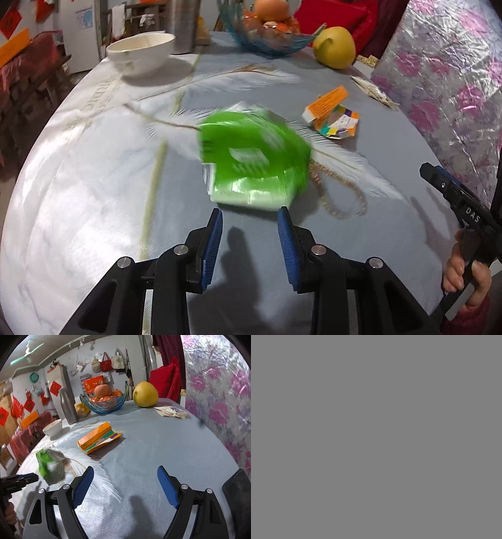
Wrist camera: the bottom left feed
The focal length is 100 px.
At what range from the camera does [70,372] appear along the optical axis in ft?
5.400

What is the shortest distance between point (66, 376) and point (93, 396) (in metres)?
2.255

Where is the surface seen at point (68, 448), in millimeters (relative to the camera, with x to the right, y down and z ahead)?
(-180, 22, 261)

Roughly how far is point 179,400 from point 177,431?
58.8 centimetres

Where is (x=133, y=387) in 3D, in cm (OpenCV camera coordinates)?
(16.0, -118.9, 186.8)

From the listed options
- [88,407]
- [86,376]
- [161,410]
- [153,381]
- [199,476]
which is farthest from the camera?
[86,376]

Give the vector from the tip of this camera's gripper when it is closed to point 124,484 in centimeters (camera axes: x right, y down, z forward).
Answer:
(-0.4, 3.4, 1.7)

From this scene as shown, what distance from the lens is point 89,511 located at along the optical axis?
11.0 centimetres

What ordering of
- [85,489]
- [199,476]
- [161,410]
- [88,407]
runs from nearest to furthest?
1. [85,489]
2. [199,476]
3. [161,410]
4. [88,407]

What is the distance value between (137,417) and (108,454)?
19.6 cm

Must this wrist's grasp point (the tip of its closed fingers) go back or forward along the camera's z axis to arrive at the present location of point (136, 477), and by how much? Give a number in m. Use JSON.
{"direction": "forward", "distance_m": 0.026}

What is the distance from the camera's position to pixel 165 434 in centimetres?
23.6

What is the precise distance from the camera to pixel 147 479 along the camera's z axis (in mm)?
147

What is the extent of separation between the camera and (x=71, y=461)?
21.0 cm

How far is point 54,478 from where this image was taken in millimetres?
167

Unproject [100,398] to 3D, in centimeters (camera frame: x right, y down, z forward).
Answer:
(-12.7, -21.0, 42.2)

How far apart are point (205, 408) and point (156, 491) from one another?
0.431 m

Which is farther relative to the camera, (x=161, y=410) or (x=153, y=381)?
(x=153, y=381)

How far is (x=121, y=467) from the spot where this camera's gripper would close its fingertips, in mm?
52

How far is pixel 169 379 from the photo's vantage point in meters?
0.588

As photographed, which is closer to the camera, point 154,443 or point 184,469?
point 184,469

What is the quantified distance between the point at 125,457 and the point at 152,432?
11.0cm

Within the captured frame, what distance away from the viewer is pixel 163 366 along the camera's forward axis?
0.681m

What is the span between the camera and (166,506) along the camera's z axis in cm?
10.2

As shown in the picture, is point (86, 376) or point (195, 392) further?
point (86, 376)

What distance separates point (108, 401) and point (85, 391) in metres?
1.830

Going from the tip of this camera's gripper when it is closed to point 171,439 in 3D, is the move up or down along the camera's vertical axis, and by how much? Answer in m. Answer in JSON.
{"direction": "up", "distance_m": 0.042}
